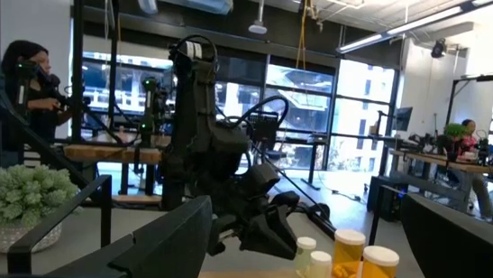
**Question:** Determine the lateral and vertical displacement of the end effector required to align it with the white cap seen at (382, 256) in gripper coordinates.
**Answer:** right by 11.4 cm; down by 19.2 cm

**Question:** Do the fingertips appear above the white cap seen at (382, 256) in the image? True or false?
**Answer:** true

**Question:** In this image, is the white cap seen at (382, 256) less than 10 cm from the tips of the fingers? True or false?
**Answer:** false

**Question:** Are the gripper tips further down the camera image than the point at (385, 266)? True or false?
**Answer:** false

